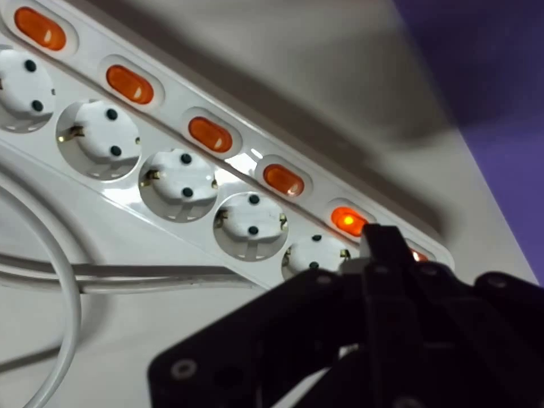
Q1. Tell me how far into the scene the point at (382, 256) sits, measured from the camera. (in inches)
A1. 5.4 in.

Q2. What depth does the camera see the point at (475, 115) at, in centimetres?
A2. 22.9 cm from the camera.

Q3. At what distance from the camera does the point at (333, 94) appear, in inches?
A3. About 9.0 in from the camera.

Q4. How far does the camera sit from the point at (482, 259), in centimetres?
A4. It's 26.3 cm away.

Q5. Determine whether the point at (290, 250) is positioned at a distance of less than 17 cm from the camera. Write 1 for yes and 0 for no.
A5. 0

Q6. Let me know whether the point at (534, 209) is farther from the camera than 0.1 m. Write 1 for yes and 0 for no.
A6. 1

